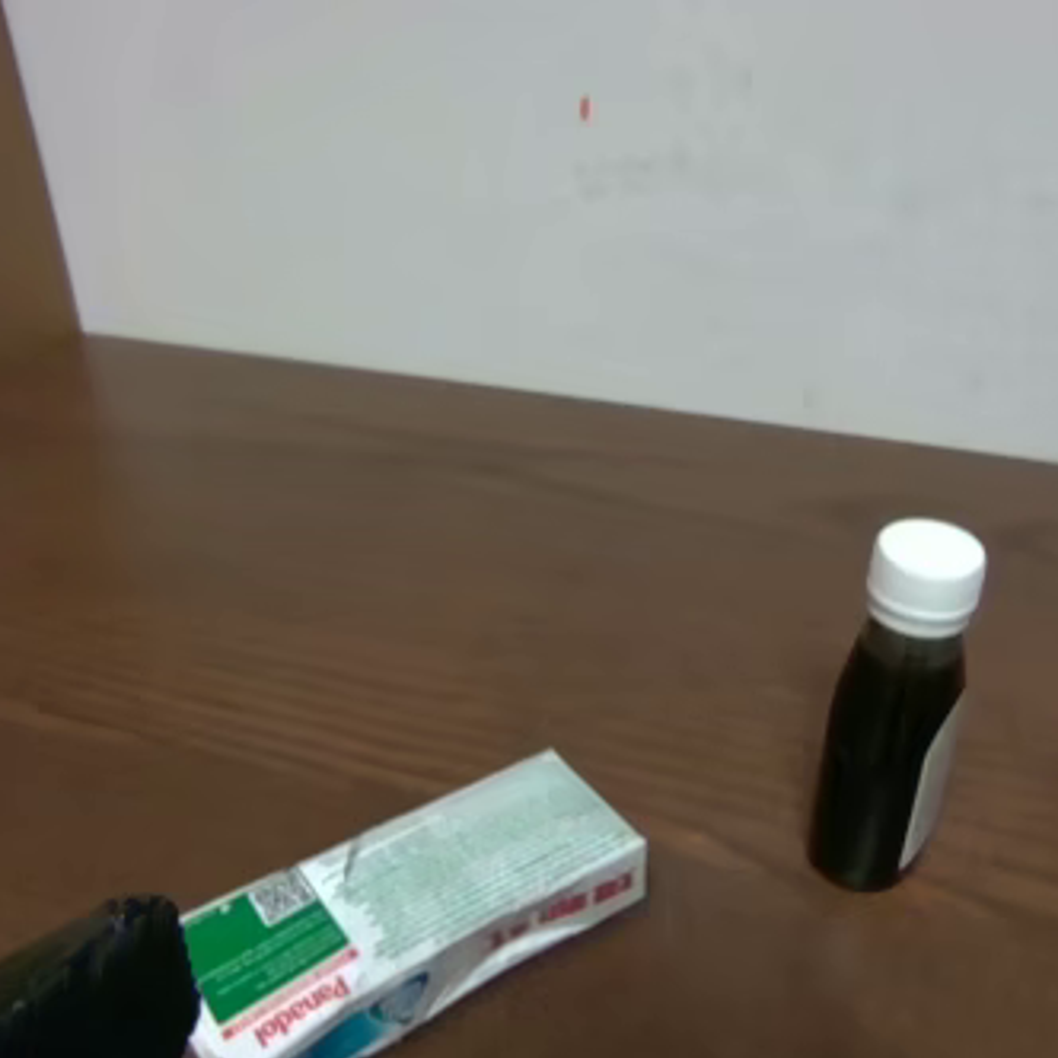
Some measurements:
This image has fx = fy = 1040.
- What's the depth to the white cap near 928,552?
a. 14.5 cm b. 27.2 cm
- b.
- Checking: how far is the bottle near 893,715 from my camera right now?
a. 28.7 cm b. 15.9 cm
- a.
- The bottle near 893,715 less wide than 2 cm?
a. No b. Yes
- a.
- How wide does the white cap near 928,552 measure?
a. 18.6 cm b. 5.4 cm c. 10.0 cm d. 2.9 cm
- d.
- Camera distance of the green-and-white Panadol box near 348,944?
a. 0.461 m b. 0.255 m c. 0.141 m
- b.
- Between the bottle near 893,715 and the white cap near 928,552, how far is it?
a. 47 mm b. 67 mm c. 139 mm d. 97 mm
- a.
